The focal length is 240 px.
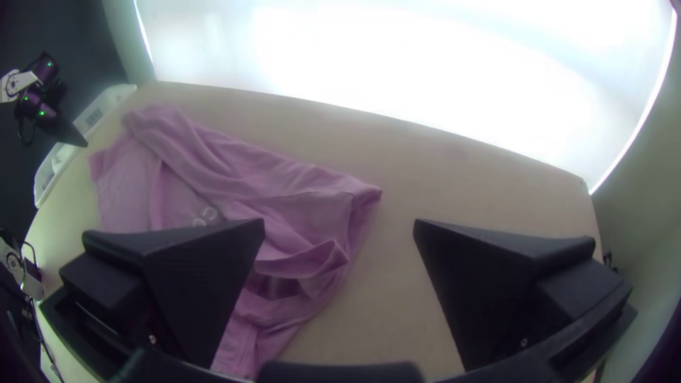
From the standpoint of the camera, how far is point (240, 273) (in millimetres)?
82

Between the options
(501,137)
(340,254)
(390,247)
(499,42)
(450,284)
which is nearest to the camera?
(450,284)

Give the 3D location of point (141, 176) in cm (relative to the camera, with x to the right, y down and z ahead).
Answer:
(-35.0, 2.4, 32.1)

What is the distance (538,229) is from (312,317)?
12.20 inches

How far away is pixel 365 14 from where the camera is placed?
1.591 feet

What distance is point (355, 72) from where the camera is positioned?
0.61 metres

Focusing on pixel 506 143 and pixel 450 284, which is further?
pixel 506 143

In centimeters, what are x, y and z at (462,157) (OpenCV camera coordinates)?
(18.3, -0.8, 33.8)

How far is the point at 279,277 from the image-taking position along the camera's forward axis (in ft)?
0.71

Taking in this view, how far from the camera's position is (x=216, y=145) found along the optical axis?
1.171ft

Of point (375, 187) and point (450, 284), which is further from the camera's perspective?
point (375, 187)

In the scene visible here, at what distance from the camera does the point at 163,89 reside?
0.54m

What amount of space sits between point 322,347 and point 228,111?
16.52 inches

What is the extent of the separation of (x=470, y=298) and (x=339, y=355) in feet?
0.60

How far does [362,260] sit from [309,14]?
1.864 ft

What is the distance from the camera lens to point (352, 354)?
0.573 ft

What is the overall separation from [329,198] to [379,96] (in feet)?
1.48

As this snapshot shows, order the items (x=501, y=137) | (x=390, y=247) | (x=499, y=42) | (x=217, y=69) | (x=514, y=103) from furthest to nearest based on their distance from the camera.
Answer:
(x=217, y=69) → (x=501, y=137) → (x=514, y=103) → (x=499, y=42) → (x=390, y=247)

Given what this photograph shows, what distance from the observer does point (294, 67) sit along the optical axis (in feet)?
2.21

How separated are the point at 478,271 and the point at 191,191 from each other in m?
0.35

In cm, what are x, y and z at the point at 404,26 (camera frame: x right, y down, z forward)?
(14.2, -30.5, 47.3)

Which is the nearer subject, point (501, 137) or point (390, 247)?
point (390, 247)

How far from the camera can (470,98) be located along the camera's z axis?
1.714 ft
